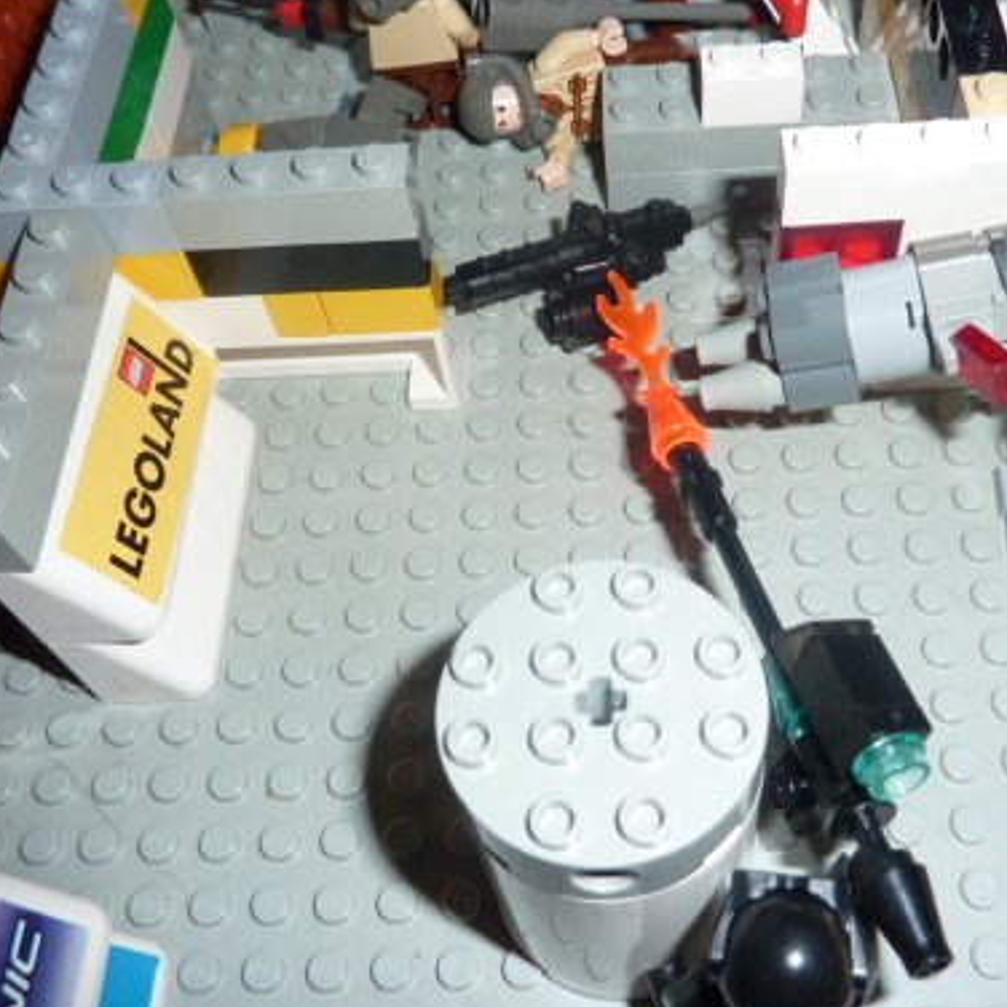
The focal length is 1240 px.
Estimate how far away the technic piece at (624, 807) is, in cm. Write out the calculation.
Edge pixels: (602, 561), (602, 1001)
Real size ≈ 4.8 cm
Size in the image = 1001 − 561 = 440 px
Depth = focal length × real size / size in the image = 1240 × 4.8 / 440 = 13.5 cm
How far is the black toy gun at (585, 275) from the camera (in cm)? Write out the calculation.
Edge pixels: (458, 313), (665, 198)
Real size ≈ 3.9 cm
Size in the image = √((665 − 458)² + (313 − 198)²) = 237 px
Depth = focal length × real size / size in the image = 1240 × 3.9 / 237 = 20.4 cm
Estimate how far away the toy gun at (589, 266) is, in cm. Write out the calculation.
Edge pixels: (463, 312), (668, 200)
Real size ≈ 3.9 cm
Size in the image = √((668 − 463)² + (312 − 200)²) = 234 px
Depth = focal length × real size / size in the image = 1240 × 3.9 / 234 = 20.7 cm
